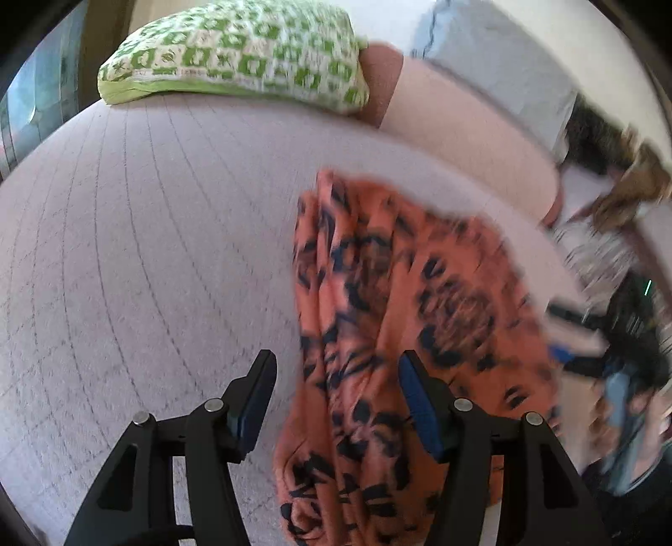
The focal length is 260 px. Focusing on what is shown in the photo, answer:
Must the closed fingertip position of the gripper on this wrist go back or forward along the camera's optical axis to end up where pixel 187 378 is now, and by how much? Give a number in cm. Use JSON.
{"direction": "forward", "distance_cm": 3.2}

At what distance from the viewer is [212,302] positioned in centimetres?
20.2

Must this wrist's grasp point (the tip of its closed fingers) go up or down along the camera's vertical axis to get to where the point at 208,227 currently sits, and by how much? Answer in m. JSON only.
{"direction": "up", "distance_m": 0.095}

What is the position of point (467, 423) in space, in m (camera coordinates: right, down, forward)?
(0.042, 0.043, 0.067)

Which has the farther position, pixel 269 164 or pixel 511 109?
pixel 511 109

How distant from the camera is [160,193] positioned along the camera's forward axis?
0.775 ft

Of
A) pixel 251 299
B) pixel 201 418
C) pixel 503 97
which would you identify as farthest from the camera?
pixel 503 97

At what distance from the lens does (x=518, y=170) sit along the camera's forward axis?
22.31 inches

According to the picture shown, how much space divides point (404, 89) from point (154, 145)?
53.4 centimetres

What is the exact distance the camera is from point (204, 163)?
0.944 feet

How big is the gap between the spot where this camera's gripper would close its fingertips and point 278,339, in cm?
8.4

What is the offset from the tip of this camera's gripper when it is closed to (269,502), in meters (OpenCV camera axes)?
(-0.047, 0.117, 0.001)

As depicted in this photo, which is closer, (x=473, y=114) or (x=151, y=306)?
(x=151, y=306)

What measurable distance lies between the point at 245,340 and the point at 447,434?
16.6cm

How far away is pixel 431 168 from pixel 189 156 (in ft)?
1.59

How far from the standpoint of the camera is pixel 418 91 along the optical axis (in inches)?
18.08

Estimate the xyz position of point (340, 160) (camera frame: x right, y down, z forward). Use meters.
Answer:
(0.008, -0.207, 0.386)

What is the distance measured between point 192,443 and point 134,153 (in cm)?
40.9

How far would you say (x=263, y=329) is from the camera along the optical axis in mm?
204

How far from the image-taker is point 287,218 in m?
0.28

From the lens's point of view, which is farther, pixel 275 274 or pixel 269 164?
pixel 269 164

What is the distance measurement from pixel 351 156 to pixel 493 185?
499mm

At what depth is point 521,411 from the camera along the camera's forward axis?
0.428ft

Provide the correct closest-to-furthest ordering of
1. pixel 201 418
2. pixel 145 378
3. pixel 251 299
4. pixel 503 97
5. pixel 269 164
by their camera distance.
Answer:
pixel 201 418
pixel 145 378
pixel 251 299
pixel 269 164
pixel 503 97

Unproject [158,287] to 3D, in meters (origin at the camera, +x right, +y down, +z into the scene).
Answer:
(-0.156, 0.000, 0.189)

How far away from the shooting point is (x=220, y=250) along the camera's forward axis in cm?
22.8

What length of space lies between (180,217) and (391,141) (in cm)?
48.7
